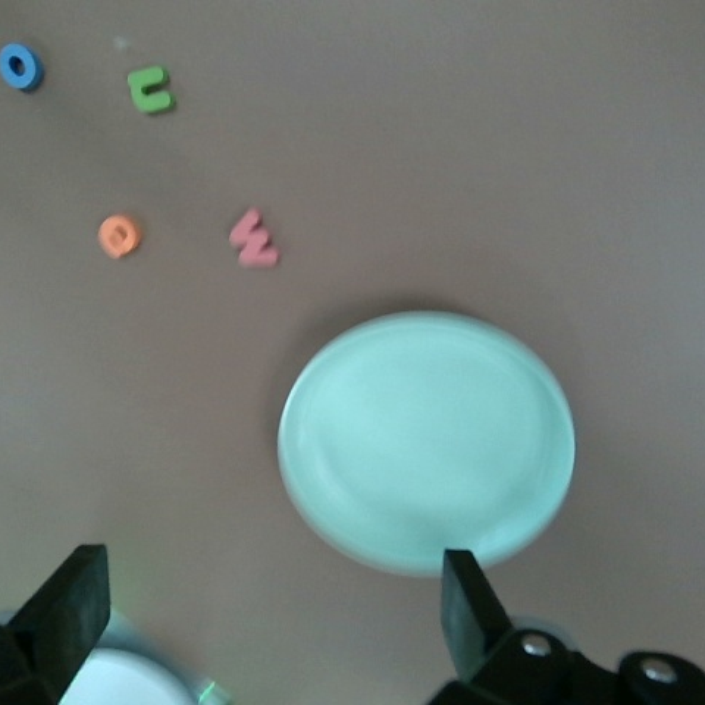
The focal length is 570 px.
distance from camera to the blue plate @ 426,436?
I'd say 406 millimeters.
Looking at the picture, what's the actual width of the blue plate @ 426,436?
About 200 millimeters.
